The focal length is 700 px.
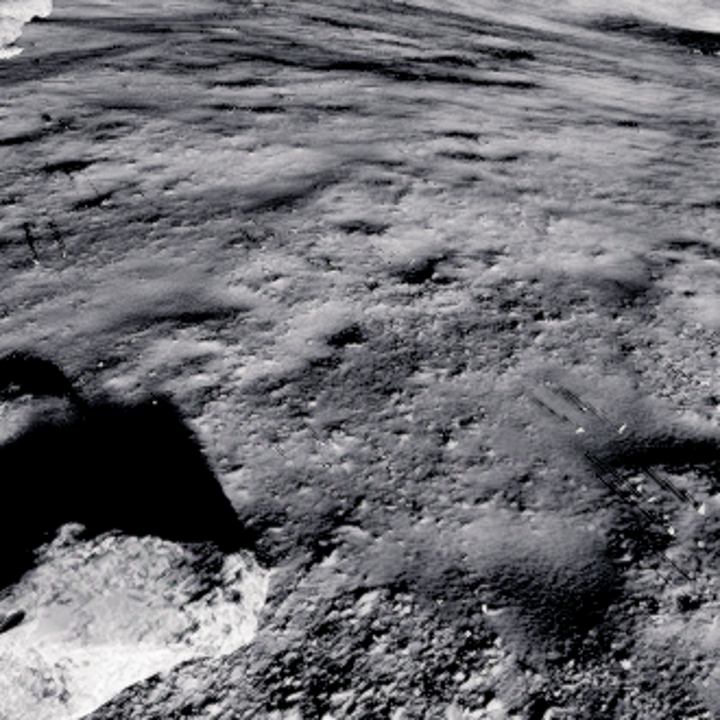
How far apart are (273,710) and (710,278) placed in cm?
644

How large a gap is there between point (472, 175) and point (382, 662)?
23.2ft

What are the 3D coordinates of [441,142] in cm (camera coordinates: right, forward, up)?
(128, 1041, 339)

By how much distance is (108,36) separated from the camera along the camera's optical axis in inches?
556

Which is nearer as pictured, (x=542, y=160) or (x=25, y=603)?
(x=25, y=603)

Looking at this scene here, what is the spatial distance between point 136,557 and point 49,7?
51.8ft

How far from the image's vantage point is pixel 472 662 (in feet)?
12.6

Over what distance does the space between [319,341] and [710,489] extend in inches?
129

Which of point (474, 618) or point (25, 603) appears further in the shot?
point (474, 618)

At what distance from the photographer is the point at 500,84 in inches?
586

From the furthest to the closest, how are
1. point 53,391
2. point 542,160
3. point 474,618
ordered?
point 542,160 > point 53,391 > point 474,618

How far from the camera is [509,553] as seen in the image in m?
4.38

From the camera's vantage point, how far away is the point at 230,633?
3.70 metres

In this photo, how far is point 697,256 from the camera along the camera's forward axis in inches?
317

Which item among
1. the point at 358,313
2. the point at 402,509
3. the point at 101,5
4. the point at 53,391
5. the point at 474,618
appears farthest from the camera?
the point at 101,5

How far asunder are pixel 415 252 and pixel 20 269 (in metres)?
4.05

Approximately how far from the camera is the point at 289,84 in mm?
12329

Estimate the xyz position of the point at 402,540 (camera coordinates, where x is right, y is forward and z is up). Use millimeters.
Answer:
(279, 4453, -1081)

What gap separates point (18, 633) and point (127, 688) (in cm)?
61

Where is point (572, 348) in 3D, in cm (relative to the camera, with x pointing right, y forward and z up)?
(195, 627, 13)

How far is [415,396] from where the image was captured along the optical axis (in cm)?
564

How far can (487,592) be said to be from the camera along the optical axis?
4.15 m

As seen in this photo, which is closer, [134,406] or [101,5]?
[134,406]
